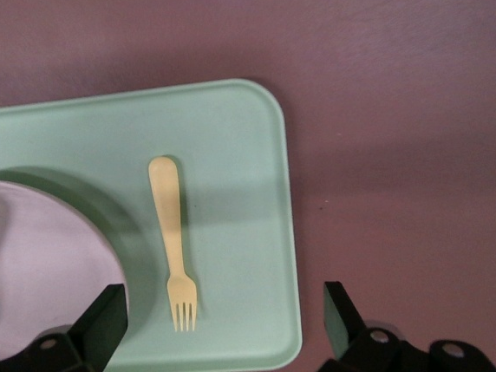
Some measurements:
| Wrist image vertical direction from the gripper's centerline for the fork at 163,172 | up |
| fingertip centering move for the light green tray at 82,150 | left 0.116 m and up 0.060 m |
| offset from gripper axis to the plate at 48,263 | left 0.162 m and down 0.040 m |
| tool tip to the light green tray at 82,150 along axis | 0.105 m |
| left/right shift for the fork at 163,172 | left 0.053 m |
